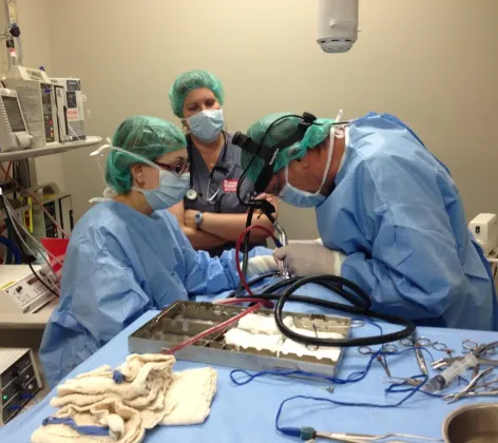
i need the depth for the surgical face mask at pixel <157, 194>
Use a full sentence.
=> From the lens, the surgical face mask at pixel <157, 194> is about 1.813 meters away.
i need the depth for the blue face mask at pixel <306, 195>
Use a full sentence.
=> From the lens, the blue face mask at pixel <306, 195> is about 1.773 meters away.
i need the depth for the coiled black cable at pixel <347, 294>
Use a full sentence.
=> From the lens, the coiled black cable at pixel <347, 294> is about 1.615 meters away.
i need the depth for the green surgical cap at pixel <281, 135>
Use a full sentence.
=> From the lens, the green surgical cap at pixel <281, 135> is about 1.712 meters away.
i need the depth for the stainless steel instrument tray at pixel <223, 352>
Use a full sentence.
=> From the lens, the stainless steel instrument tray at pixel <223, 352> is about 1.353 meters away.
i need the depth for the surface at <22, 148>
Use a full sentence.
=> From the lens, the surface at <22, 148> is about 2.038 meters away.
